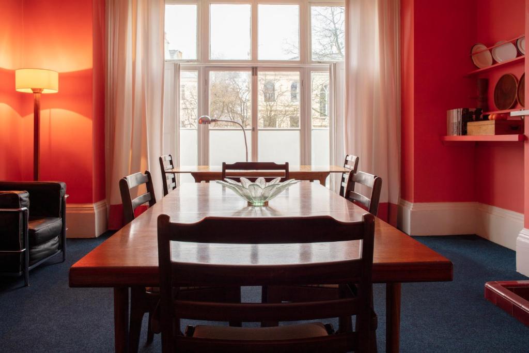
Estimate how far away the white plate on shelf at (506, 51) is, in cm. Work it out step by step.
Endpoints: (491, 52), (517, 52)
Physical size ≈ 25.5 cm
Size in pixels = 517 − 491 = 26 px
Focal length ≈ 420 px
Depth = focal length × physical size / size in pixels = 420 × 25.5 / 26 = 411.9 cm
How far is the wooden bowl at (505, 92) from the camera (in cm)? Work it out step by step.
Endpoints: (506, 73), (504, 110)
Physical size ≈ 35.0 cm
Size in pixels = √((506 − 504)² + (110 − 73)²) = 37 px
Depth = focal length × physical size / size in pixels = 420 × 35.0 / 37 = 397.3 cm
